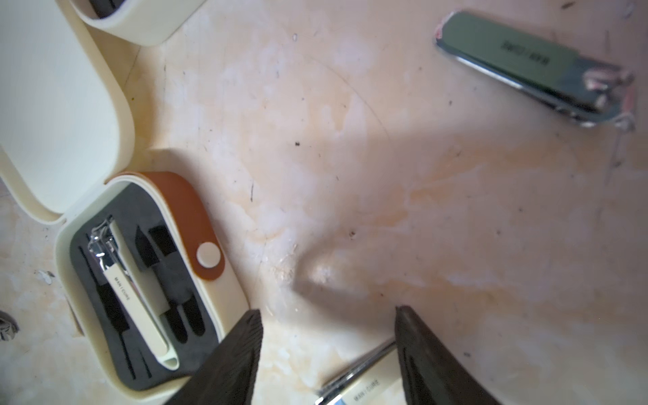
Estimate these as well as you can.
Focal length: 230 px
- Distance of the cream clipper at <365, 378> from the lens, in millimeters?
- The cream clipper at <365, 378> lies at roughly 108 millimeters from the camera.
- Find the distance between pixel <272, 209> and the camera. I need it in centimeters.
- In camera coordinates, pixel <272, 209> has a depth of 11.2 centimeters.
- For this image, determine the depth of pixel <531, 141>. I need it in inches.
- The camera sees pixel <531, 141> at a depth of 3.1 inches.
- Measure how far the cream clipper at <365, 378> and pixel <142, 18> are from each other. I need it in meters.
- The estimated distance from pixel <142, 18> to the cream clipper at <365, 378> is 0.186 meters.
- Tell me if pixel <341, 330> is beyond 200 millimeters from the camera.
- no
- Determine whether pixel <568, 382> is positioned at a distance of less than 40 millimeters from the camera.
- no
